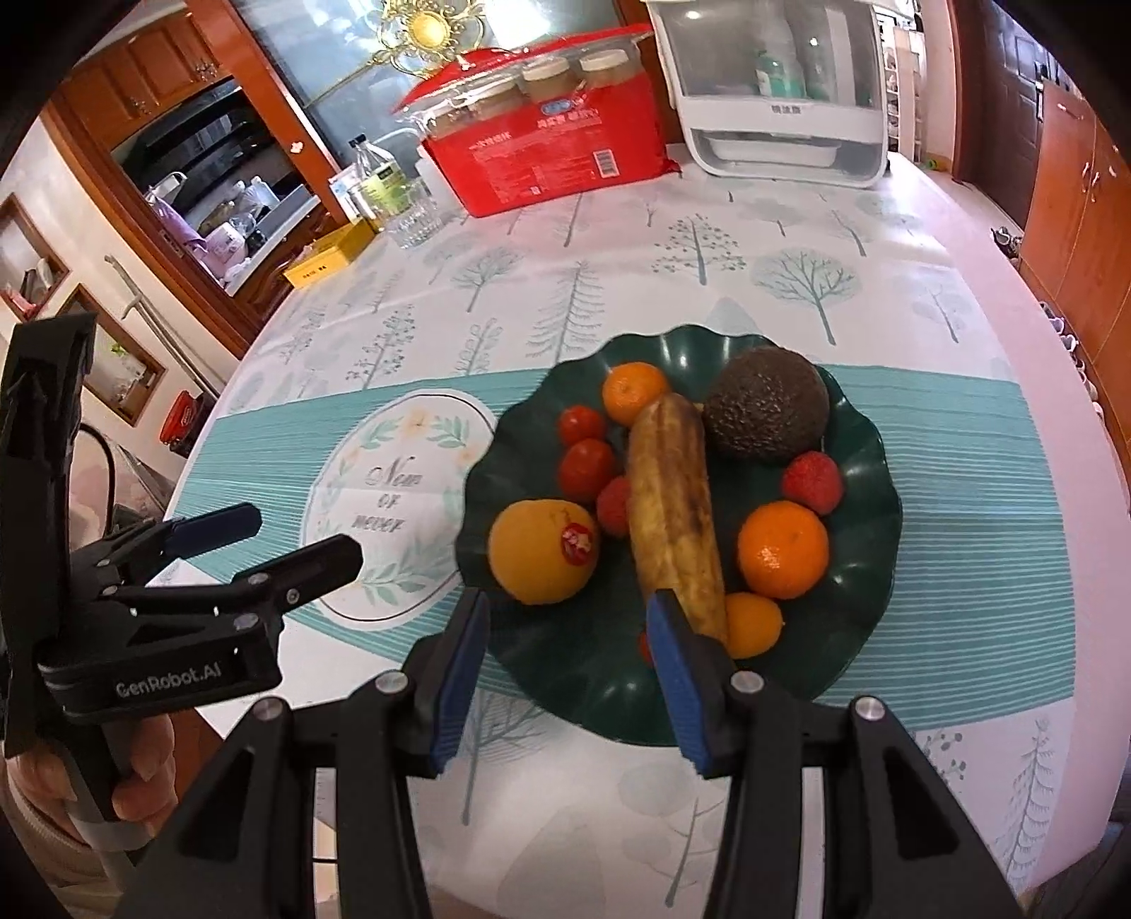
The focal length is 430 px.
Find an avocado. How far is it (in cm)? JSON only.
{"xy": [768, 404], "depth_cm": 19.2}
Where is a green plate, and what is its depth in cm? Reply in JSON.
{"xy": [571, 655], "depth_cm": 20.0}
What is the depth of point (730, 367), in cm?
20.4
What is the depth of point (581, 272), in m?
0.38
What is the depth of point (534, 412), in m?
0.28
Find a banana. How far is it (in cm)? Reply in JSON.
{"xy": [669, 495], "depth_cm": 16.9}
